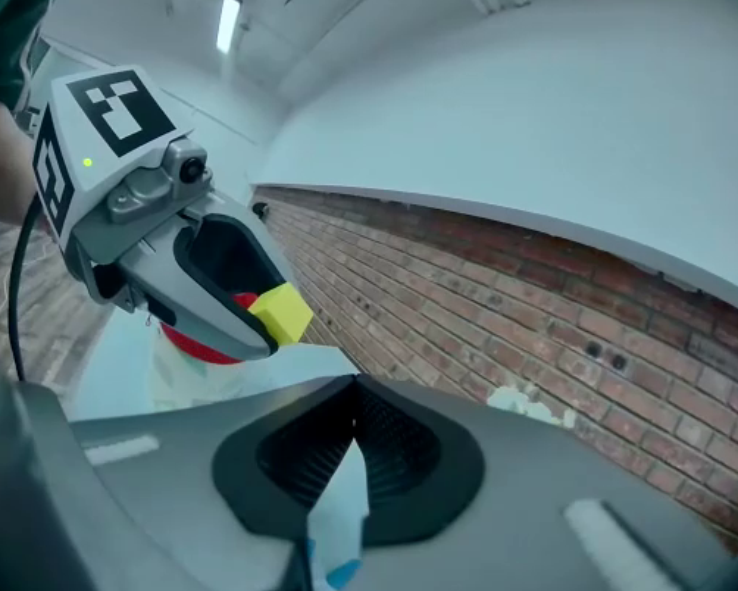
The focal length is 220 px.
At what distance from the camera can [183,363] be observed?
26.2 cm

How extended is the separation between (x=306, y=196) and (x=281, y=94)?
10.206 feet

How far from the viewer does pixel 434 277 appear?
76.7 cm

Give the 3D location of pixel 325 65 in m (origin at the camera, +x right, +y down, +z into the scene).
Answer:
(-0.544, -2.967, 1.973)

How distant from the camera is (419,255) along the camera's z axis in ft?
2.73

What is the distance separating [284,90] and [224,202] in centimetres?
450.1

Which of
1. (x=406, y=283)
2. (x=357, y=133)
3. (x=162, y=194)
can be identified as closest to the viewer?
(x=162, y=194)

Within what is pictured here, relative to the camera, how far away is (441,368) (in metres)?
0.67

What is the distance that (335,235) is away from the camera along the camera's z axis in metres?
1.25

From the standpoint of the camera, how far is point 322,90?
216.1 cm

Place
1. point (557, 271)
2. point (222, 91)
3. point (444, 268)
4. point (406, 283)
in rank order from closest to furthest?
point (557, 271) < point (444, 268) < point (406, 283) < point (222, 91)

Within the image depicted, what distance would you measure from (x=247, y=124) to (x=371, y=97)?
312.5 centimetres

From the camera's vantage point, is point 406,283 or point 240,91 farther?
point 240,91

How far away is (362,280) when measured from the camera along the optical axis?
1.01m

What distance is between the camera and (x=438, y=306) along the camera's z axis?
0.73 m

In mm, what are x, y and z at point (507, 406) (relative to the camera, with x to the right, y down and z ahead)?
(229, 188, 325)

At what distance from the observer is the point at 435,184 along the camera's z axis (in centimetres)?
68.3

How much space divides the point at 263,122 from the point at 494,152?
13.712 ft

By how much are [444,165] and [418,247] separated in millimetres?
319

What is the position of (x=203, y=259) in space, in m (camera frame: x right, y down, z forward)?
(-0.128, -0.025, 0.146)

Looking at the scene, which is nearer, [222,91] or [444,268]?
[444,268]

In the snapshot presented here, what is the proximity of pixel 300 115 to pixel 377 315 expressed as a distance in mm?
3160

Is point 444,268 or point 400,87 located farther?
point 400,87
